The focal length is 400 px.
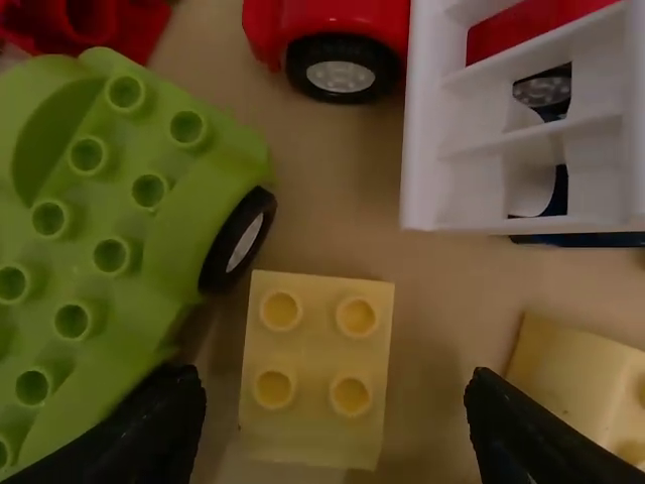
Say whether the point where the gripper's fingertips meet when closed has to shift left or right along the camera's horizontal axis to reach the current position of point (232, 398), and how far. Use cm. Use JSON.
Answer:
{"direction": "left", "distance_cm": 2.7}

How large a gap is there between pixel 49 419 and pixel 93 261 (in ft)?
0.104

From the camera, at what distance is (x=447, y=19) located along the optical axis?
83 mm

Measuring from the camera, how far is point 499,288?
0.105 meters

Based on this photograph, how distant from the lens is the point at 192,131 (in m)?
0.088

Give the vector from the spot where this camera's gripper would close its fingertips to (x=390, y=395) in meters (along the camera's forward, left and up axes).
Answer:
(0.010, -0.015, -0.005)

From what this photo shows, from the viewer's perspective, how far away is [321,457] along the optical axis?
0.087 m

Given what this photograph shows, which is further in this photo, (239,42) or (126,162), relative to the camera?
(239,42)

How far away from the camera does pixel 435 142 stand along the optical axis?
79 millimetres

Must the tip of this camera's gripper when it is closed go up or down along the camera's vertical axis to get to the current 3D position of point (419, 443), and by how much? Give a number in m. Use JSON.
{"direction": "down", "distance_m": 0.018}

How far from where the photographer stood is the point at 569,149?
63 mm

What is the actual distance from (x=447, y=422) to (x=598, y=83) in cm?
8.5

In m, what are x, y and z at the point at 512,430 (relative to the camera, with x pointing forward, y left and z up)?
(0.071, -0.033, -0.034)

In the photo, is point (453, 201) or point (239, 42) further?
point (239, 42)

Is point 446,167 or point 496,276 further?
point 496,276

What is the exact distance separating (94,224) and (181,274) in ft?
0.082

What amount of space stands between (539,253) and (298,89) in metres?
0.078

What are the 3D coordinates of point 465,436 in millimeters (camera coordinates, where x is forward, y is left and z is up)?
(103, -35, -50)

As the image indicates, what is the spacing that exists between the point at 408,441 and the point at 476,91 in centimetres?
8.7

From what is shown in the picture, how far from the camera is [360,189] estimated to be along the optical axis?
10.8 cm

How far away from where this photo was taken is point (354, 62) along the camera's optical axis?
8.7 cm

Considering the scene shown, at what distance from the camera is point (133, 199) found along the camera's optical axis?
8.4 cm

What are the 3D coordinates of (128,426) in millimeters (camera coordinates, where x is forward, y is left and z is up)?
(64, 33, -30)

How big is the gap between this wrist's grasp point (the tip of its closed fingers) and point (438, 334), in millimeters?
32

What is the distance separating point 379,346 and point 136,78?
0.264 ft
